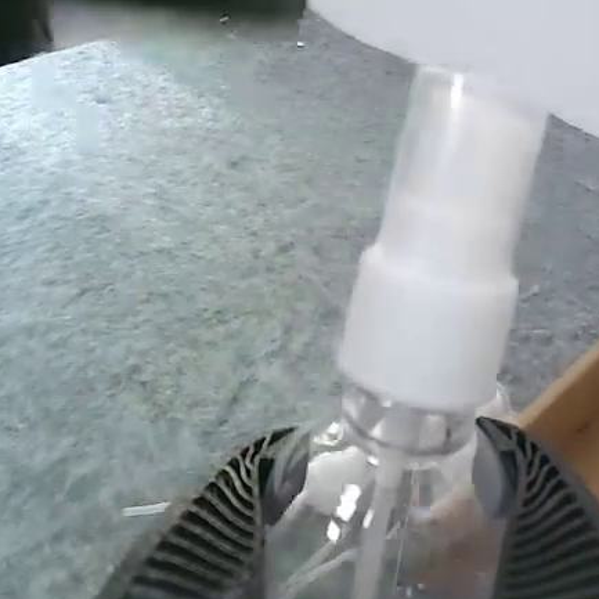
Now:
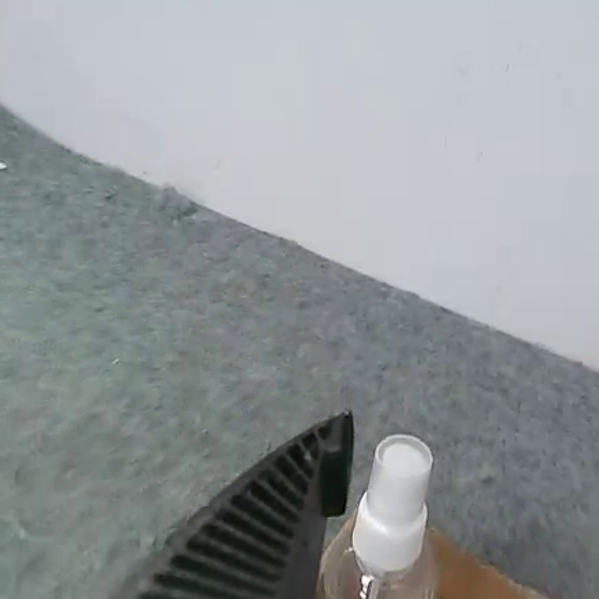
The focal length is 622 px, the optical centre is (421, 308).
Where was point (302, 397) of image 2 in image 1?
[572, 239]
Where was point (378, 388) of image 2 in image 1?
out of view
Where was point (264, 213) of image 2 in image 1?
[530, 89]
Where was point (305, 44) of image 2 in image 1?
out of view
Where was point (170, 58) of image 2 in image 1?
out of view
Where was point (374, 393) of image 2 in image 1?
out of view
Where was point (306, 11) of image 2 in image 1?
out of view
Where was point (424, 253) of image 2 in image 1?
out of view
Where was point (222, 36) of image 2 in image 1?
out of view
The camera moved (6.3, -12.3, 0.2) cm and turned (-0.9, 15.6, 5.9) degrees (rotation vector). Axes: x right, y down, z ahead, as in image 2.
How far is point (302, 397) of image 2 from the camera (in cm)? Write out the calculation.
In image 1: (572, 239)
Lens distortion: small
Without the rotation = (572, 239) rotated by (0.9, -15.6, -5.9) degrees = (392, 225)
Disparity in y = 225 - 397 = -172 px
Pixels from centre = 225 - 308 = -83 px
Depth = (focal length * move down - pixels from centre * move ahead) / disparity = (622 * (-12.3) - (-83) * 0.2) / (-172) = (-7650.6 - (-16.6)) / (-172) = -7634 / (-172) = 44.4 cm
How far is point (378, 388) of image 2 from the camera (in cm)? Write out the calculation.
In image 1: out of view, so can't triangulate
Estimated depth ~ 46.2 cm
